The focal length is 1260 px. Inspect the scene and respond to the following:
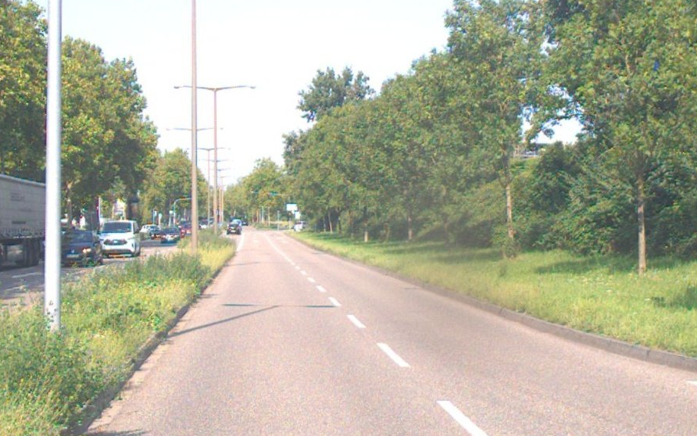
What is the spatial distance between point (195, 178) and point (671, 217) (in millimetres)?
18516

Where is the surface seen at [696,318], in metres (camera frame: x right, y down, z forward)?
(5.04, 1.38, 18.44)

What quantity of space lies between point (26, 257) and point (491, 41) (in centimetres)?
2177

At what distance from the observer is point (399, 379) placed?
46.0 ft

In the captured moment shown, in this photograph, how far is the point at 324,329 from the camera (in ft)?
69.7

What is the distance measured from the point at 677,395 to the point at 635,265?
72.7 ft

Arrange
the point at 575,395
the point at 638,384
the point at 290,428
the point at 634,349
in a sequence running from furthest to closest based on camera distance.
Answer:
1. the point at 634,349
2. the point at 638,384
3. the point at 575,395
4. the point at 290,428

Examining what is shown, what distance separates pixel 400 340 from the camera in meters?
19.3

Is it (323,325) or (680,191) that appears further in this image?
(680,191)

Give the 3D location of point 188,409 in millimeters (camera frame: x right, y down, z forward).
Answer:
(-1436, 1644, 11288)

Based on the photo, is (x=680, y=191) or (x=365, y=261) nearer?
(x=680, y=191)

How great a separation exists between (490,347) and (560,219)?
33694 millimetres

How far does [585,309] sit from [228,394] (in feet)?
31.8

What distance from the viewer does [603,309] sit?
20.3m

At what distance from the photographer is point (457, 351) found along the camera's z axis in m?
17.8

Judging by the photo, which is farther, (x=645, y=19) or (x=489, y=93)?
(x=489, y=93)

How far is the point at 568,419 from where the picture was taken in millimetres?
11251

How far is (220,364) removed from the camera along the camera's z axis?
1517 cm

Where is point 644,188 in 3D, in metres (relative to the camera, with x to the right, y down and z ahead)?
(8.72, -0.83, 37.52)

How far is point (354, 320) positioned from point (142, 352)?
9246mm

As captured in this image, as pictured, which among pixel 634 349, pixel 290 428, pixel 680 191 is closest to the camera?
pixel 290 428

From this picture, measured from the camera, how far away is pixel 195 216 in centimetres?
4689

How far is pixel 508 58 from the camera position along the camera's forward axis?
44.0 metres
